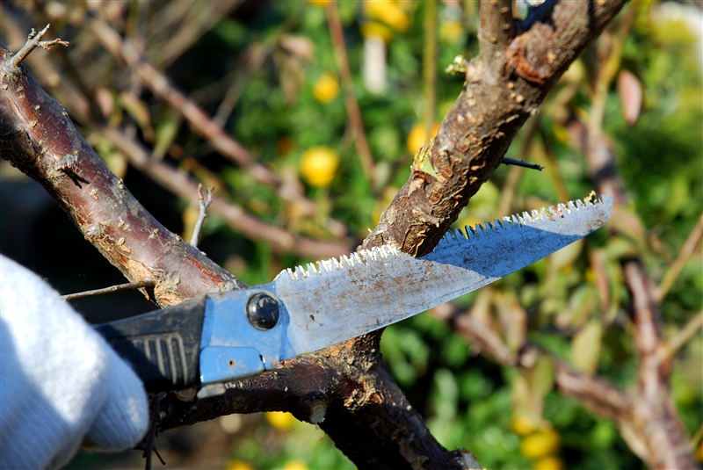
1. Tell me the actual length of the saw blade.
About 169 mm.
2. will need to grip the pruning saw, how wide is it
About 38 mm.
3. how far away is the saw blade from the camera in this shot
About 475 mm.
